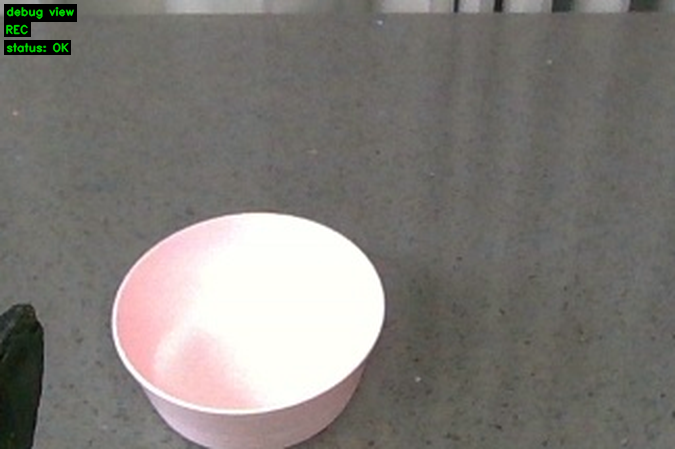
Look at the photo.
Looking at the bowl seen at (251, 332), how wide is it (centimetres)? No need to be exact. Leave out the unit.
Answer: 12
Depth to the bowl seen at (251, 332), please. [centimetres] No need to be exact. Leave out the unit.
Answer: 41
